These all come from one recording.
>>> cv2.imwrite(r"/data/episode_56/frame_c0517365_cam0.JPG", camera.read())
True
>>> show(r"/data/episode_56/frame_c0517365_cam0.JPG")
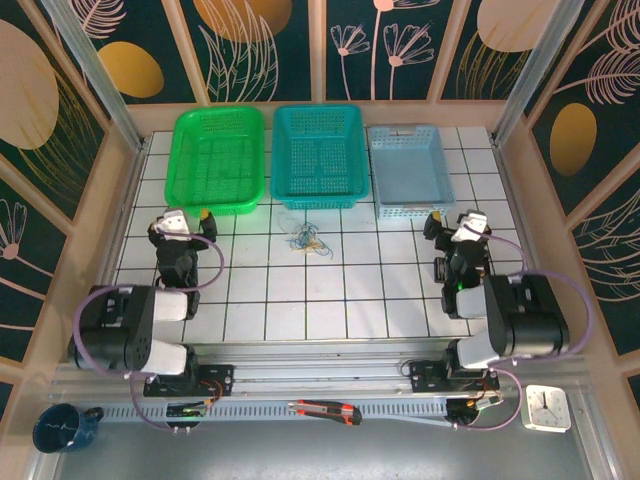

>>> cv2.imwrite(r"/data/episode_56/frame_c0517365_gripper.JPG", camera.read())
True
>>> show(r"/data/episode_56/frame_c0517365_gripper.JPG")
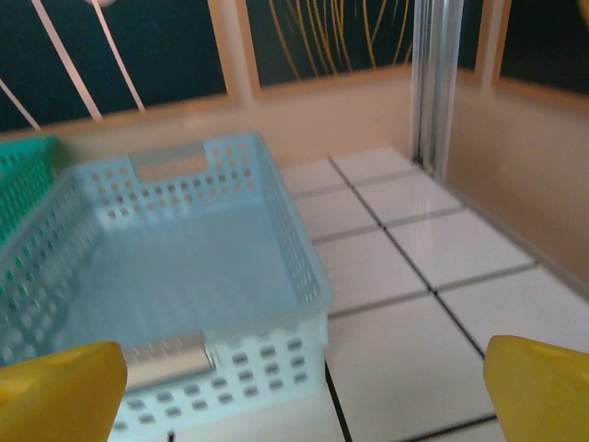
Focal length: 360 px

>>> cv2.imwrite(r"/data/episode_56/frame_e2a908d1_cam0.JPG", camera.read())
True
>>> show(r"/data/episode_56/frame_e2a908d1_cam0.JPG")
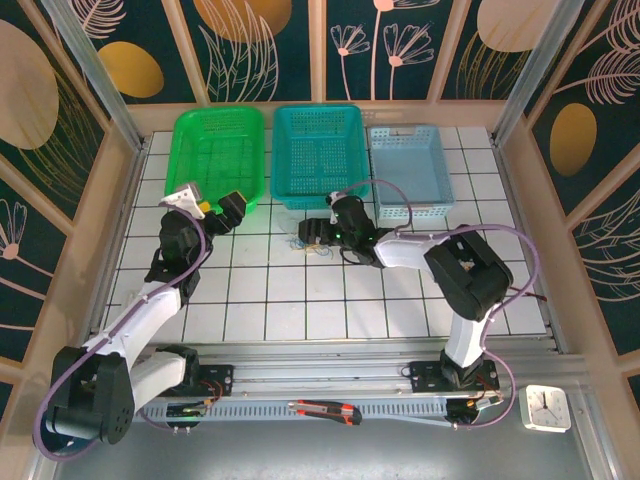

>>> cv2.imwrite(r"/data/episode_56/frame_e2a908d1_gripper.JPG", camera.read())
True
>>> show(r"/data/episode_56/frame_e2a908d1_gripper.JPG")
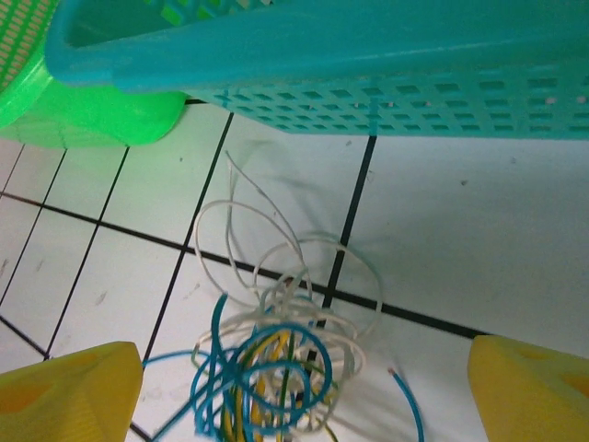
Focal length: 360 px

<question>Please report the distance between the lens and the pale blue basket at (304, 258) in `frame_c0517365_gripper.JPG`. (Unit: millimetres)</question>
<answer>220</answer>
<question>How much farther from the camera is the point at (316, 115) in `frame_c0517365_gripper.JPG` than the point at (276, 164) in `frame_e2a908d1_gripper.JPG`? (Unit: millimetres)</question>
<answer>301</answer>
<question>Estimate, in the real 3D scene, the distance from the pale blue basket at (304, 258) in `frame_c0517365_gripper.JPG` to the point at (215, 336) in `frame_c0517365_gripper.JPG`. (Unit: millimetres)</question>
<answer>76</answer>
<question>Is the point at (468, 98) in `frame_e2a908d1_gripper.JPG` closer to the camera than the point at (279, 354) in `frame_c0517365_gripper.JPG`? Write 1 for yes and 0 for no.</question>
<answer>1</answer>
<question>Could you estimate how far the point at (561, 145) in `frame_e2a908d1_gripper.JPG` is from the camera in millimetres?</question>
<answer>132</answer>
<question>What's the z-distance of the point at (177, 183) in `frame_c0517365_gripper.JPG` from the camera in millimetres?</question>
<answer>414</answer>
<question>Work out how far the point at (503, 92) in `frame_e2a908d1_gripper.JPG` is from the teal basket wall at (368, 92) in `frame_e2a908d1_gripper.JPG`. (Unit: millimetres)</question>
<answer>36</answer>
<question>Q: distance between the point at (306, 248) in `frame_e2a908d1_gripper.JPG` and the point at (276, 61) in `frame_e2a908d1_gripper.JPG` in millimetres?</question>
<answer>115</answer>
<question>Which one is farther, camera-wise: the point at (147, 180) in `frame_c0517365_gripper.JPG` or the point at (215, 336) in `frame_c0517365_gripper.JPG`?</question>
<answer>point at (147, 180) in `frame_c0517365_gripper.JPG`</answer>
